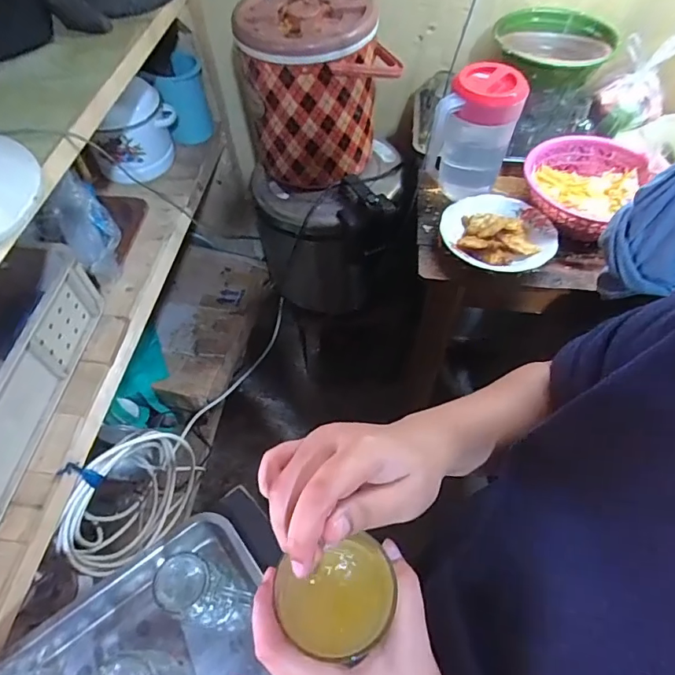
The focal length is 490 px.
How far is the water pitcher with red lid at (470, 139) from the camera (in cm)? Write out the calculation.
Edges: (502, 63), (451, 200)
True size ≈ 28.0 cm
Size in pixels = √((502 - 451)² + (200 - 63)²) = 146 px
Distance from the camera = focal length · true size / size in pixels = 490 · 28.0 / 146 = 94.0 cm
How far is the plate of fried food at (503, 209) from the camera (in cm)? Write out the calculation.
Edges: (440, 216), (558, 250)
True size ≈ 22.9 cm
Size in pixels = √((558 - 440)² + (250 - 216)²) = 123 px
Distance from the camera = focal length · true size / size in pixels = 490 · 22.9 / 123 = 91.2 cm
